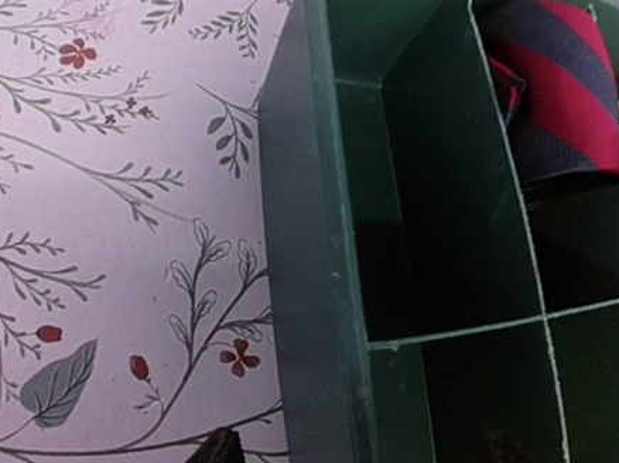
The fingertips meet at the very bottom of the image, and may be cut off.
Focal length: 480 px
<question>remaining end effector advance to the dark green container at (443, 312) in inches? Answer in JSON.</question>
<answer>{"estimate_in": 2.6}</answer>
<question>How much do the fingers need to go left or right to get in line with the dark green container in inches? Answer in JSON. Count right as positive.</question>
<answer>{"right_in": 1.1}</answer>
